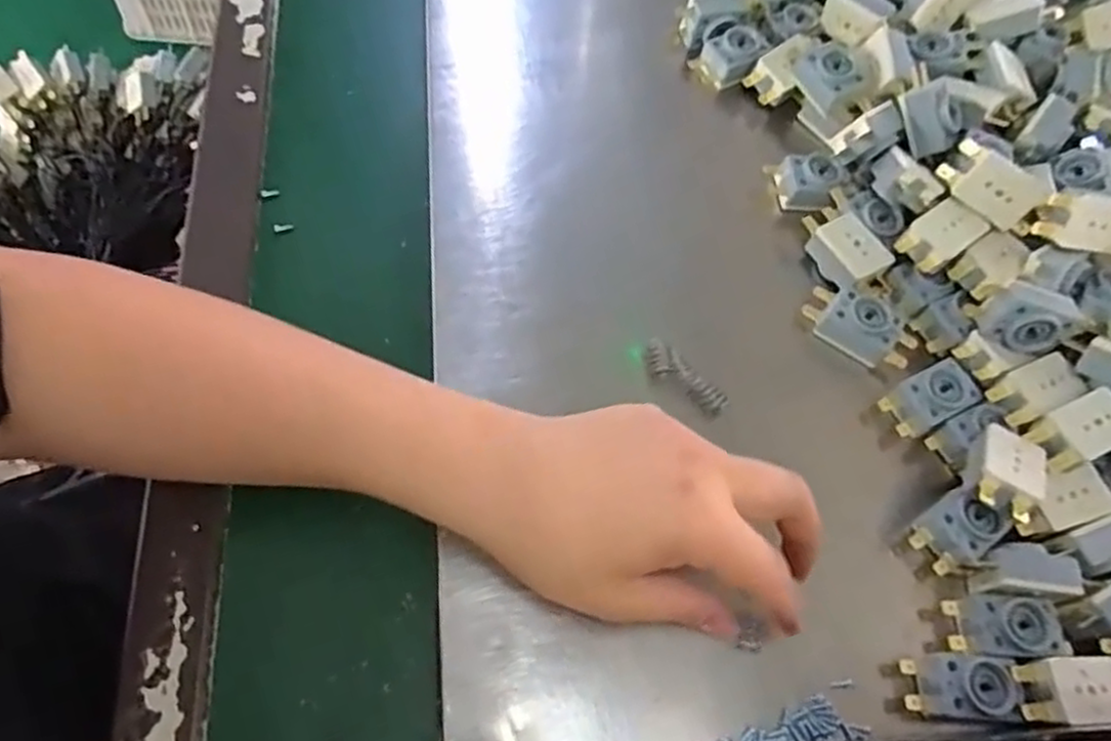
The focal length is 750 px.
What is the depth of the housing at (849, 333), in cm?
39.4
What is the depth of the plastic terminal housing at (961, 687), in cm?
32.1
